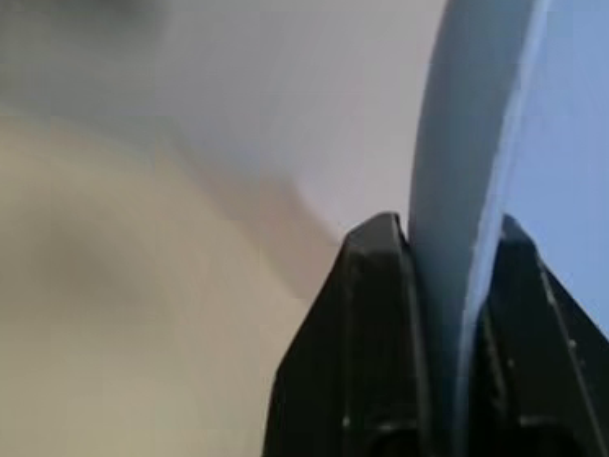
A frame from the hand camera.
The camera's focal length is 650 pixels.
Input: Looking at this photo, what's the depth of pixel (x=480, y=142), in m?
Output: 0.065 m.
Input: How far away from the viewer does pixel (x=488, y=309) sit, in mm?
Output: 65 mm.
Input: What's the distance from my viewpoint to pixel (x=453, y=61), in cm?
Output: 7.2 cm.
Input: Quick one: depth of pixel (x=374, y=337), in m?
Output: 0.063 m.
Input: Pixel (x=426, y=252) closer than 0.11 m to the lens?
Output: Yes.
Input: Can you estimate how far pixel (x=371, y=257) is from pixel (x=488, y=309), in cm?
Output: 1.4 cm.
